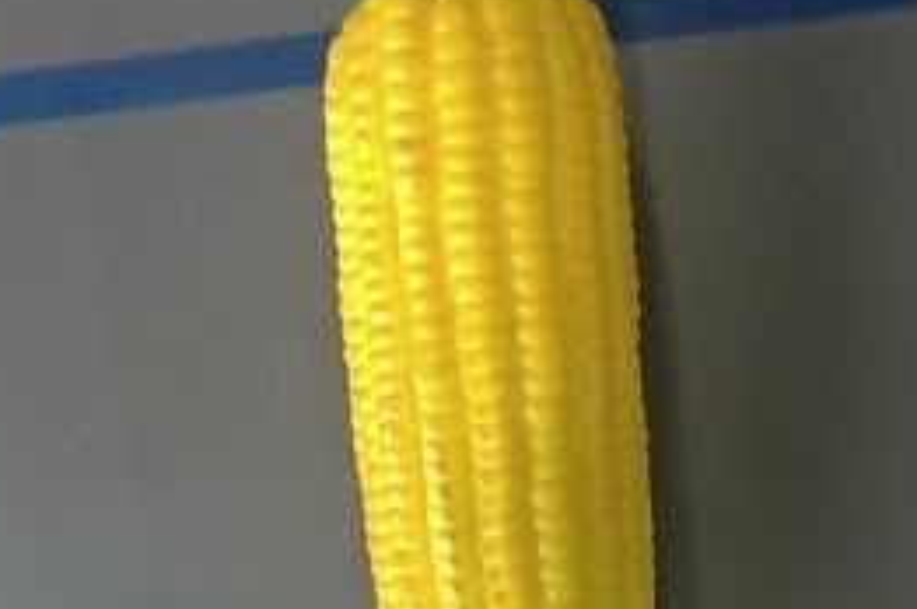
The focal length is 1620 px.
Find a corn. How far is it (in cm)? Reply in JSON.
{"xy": [474, 131], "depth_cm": 25.4}
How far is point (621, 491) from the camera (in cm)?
26.4
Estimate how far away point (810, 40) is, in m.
0.294
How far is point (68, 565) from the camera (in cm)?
29.9
